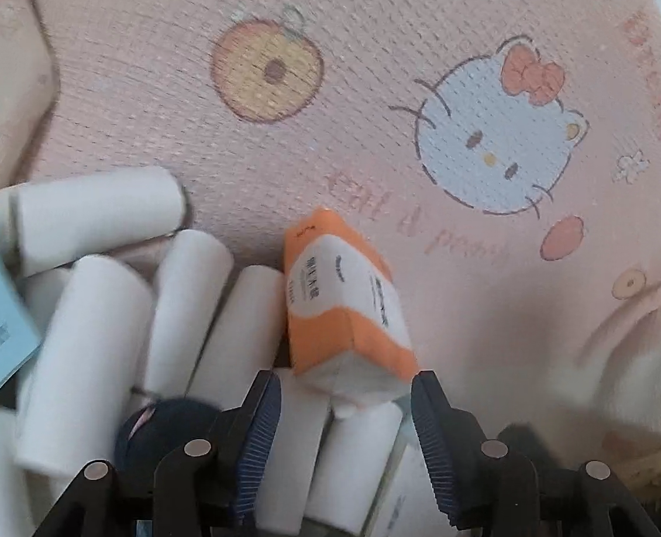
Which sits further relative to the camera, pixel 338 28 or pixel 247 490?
pixel 338 28

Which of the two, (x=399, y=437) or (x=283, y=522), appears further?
(x=399, y=437)

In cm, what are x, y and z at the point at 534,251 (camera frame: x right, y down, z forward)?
(22.1, -2.1, 34.7)

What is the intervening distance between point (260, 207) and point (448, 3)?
0.186 metres

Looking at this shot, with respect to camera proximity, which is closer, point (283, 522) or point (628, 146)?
point (283, 522)

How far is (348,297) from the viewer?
189 mm

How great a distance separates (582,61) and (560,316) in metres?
0.338

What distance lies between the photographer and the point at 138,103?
18.3cm

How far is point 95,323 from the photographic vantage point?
0.127 metres

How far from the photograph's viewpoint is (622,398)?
15.11 inches

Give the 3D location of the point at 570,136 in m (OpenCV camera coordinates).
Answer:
(0.215, -0.125, 0.258)

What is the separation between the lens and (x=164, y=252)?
0.707 feet

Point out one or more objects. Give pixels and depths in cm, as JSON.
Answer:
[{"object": "pink Hello Kitty cloth", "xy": [417, 44], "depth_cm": 19.0}]

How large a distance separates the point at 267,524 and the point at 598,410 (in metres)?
0.531

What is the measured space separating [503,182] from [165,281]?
0.904ft

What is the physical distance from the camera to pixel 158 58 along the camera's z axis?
16.9cm

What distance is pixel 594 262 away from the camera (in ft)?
1.247

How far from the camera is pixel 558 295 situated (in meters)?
0.396
